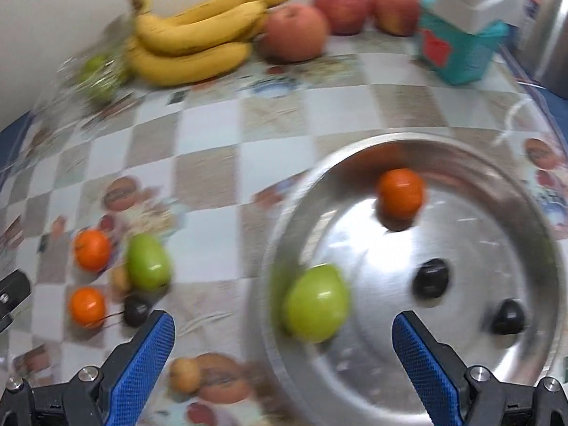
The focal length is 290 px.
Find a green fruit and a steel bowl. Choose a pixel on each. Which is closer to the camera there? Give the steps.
Green fruit: pixel (315, 309), depth ≈ 16.4 cm
Steel bowl: pixel (478, 219), depth ≈ 19.4 cm
Depths: 16.4 < 19.4
Closer to the camera: green fruit
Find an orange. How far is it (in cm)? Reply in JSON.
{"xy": [92, 243], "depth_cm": 21.5}
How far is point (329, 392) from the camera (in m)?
0.168
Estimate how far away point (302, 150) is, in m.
0.240
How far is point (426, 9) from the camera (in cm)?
19.9
